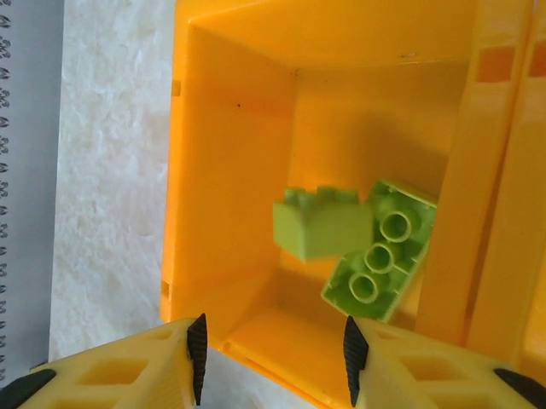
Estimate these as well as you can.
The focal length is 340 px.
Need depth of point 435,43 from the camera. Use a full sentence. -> The distance from the camera to point 435,43 is 12.9 cm.
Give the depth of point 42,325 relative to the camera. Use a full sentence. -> Point 42,325 lies at roughly 52.8 cm from the camera.
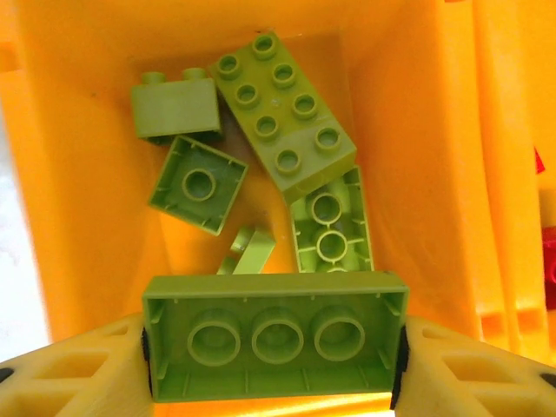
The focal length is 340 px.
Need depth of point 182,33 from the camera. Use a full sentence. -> The distance from the camera to point 182,33 is 13.3 cm.
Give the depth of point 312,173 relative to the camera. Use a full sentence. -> Point 312,173 lies at roughly 12.1 cm from the camera.
